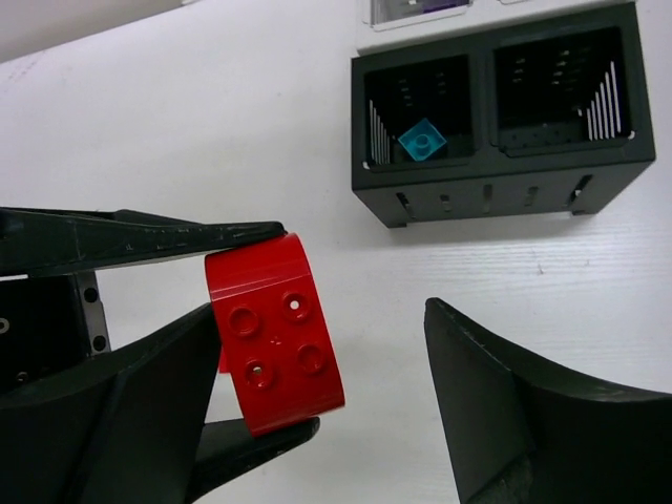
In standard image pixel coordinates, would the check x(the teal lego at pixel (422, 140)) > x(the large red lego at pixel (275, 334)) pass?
Yes.

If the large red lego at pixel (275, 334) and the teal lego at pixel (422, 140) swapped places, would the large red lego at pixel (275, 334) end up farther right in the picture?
Yes.

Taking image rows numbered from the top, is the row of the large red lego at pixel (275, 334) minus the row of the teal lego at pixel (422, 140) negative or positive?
Positive.

